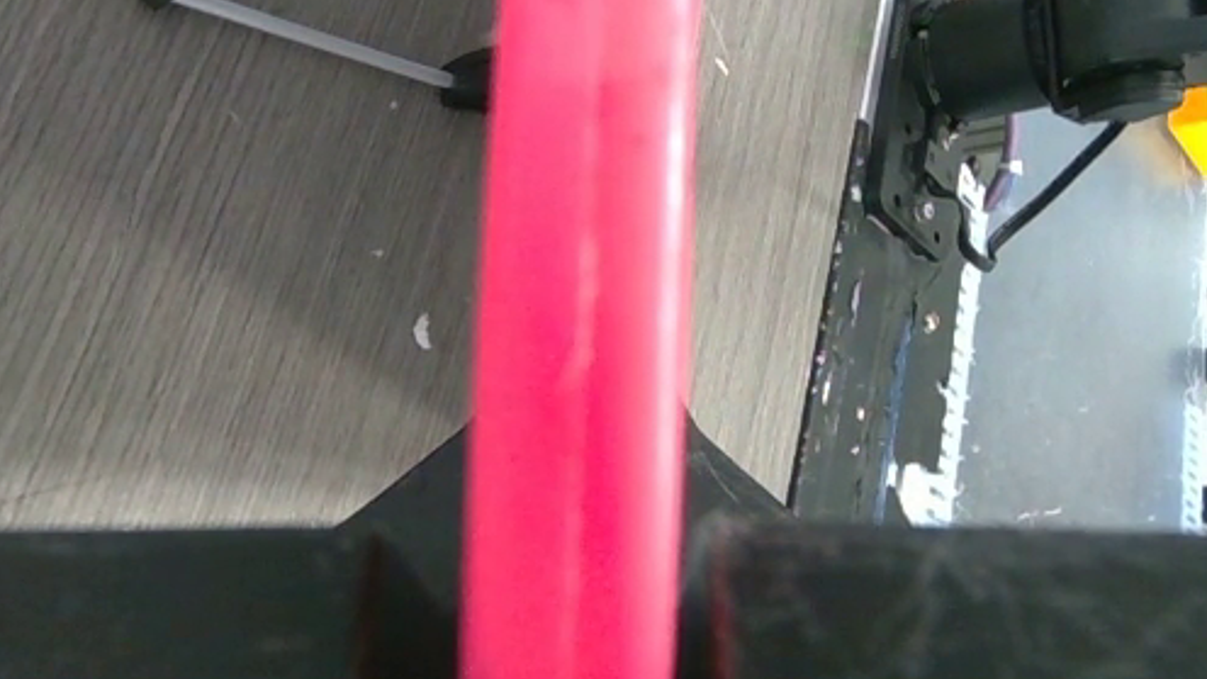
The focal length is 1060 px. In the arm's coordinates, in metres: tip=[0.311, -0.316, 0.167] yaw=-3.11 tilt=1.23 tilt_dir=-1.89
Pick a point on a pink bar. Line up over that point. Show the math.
Pink bar: at (594, 619)
Spot straight below the gripper: (163, 406)
Offset right in the image ~ -0.071 m (measured in the arm's xy plane; from this camera angle, the point appears right of the landing spot)
Offset up in the image ~ -0.021 m
Image right, in the arm's axes = (cos(yaw), sin(yaw)) = (cos(-3.11), sin(-3.11)) = (-1.000, -0.032)
Image up, in the arm's axes = (-sin(yaw), cos(yaw)) = (0.032, -1.000)
Move = offset right * image right + offset up * image up = -0.071 * (-1.000, -0.032) + (-0.021) * (0.032, -1.000) = (0.070, 0.023) m
Goal = tip + move = (0.311, -0.316) + (0.070, 0.023) = (0.381, -0.293) m
Length of the move = sqrt(0.070**2 + 0.023**2) = 0.074 m
Lined up before the move (within 0.02 m)? 0.074 >= 0.02, so no
